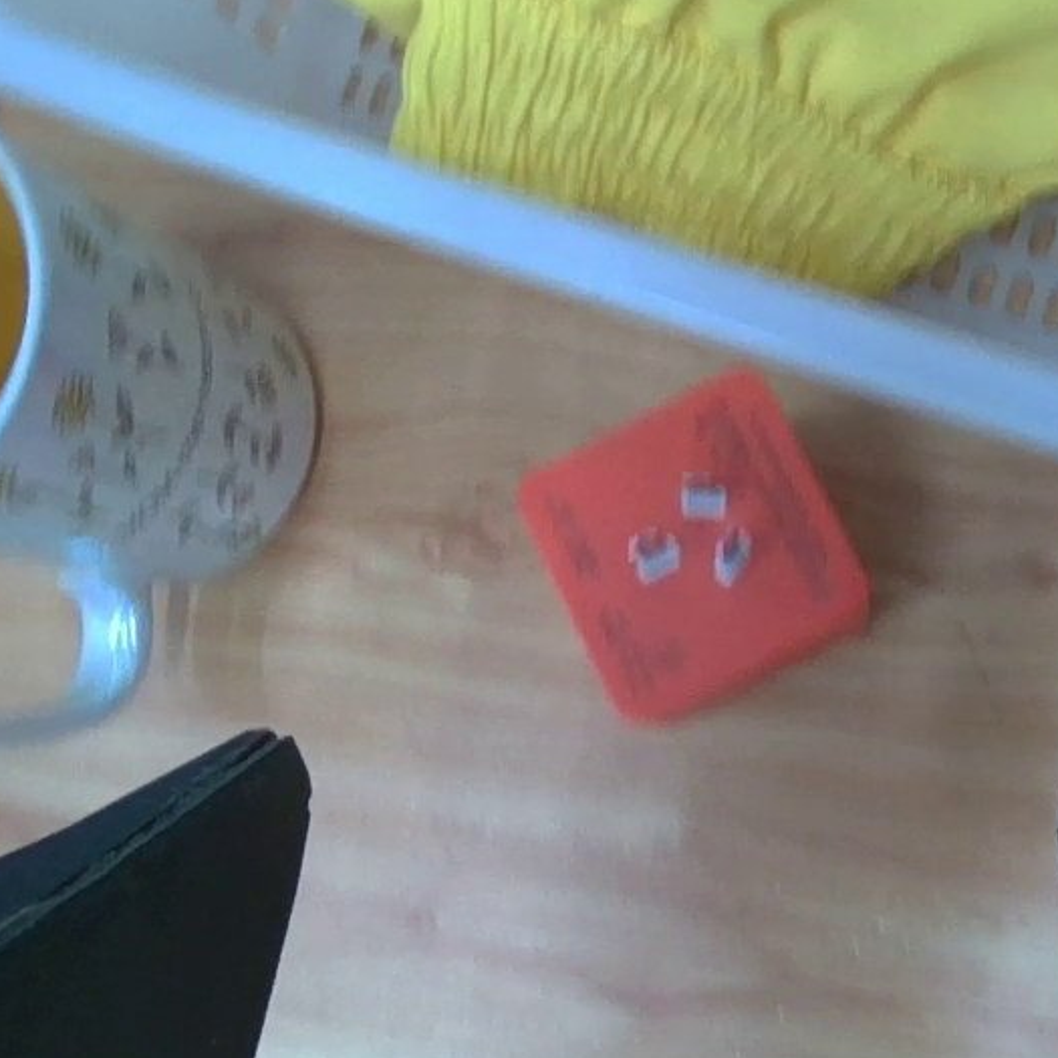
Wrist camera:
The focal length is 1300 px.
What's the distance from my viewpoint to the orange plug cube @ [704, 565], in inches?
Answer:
~10.8 inches
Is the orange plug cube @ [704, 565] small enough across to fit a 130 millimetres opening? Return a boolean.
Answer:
true
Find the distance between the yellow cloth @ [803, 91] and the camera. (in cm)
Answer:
~26.5 centimetres
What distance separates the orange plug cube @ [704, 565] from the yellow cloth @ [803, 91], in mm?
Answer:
~99 millimetres
